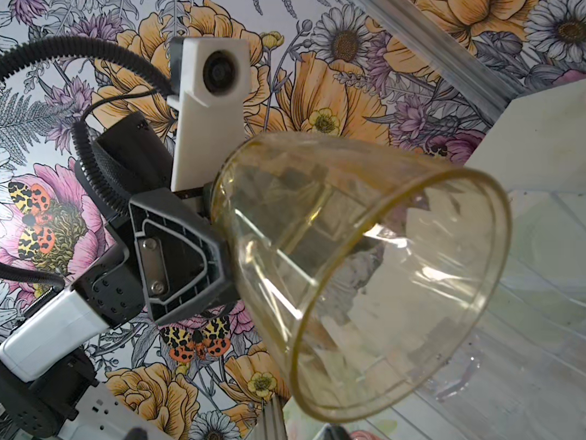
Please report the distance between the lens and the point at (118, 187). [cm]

Measured from the camera, the point at (118, 187) is 26.1 cm away.

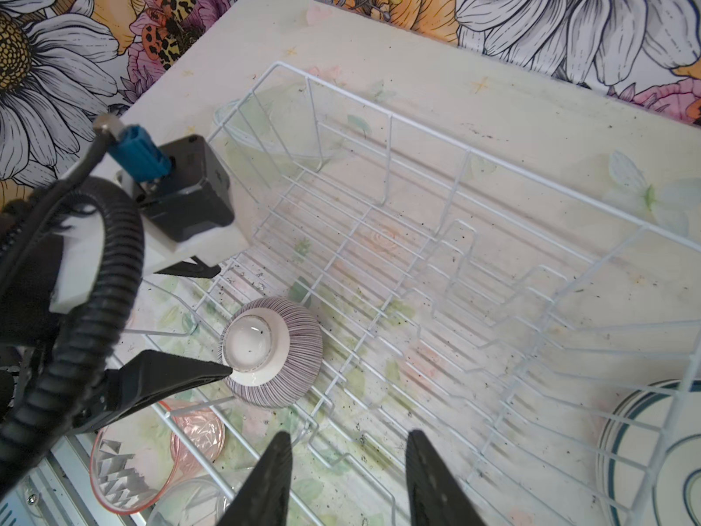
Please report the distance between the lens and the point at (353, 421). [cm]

Measured from the camera, the point at (353, 421) is 30.6 cm away.

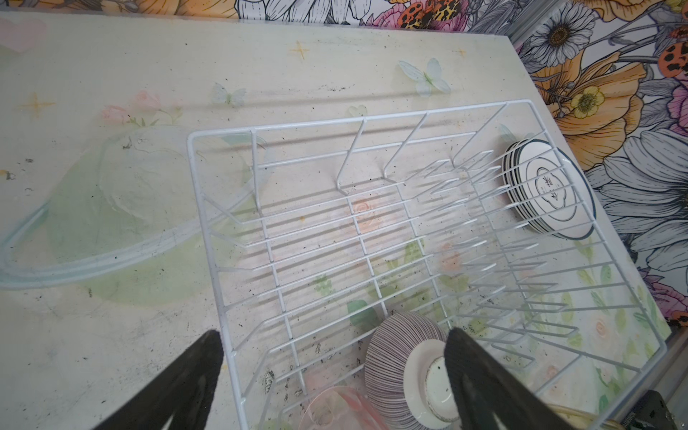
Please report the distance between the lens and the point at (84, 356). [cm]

Measured from the camera, the point at (84, 356) is 21.4 cm away.

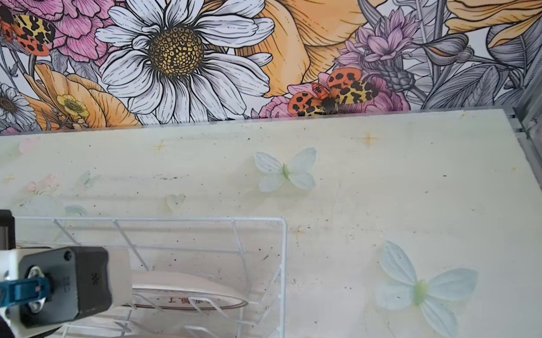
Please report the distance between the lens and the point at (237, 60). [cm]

Measured from the camera, the point at (237, 60) is 51.4 cm away.

